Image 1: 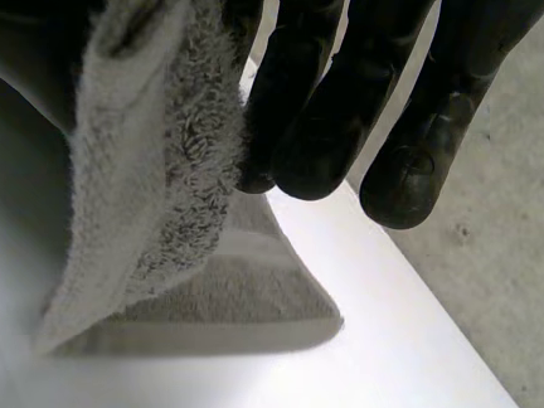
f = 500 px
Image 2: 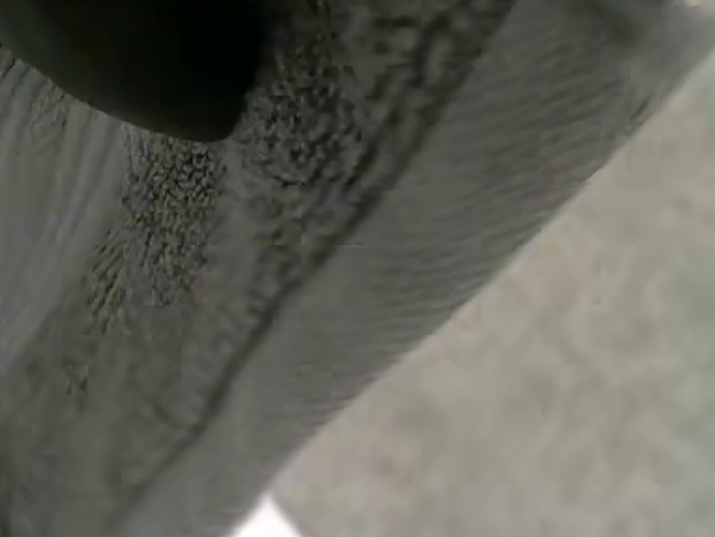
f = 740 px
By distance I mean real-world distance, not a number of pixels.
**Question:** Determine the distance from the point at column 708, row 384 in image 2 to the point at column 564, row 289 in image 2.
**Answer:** 13.5 centimeters

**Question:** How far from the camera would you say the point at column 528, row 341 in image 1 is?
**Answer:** 58.7 centimeters

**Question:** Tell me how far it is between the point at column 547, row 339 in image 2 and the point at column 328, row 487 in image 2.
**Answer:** 24.0 centimeters

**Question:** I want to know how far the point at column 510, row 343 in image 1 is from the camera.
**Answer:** 59.6 centimeters

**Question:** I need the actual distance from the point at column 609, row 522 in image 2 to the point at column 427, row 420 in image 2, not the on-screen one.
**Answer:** 17.0 centimeters

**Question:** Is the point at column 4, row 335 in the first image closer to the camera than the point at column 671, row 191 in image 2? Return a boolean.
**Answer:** true

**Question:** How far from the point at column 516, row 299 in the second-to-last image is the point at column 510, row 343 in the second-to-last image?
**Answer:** 5.4 centimeters

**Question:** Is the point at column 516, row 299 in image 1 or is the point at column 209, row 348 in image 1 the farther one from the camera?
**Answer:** the point at column 516, row 299 in image 1

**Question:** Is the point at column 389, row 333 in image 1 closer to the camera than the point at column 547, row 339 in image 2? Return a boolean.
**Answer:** true

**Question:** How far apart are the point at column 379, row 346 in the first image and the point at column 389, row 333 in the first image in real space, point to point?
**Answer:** 3.9 centimeters

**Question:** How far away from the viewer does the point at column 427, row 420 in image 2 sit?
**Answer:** 67.5 centimeters

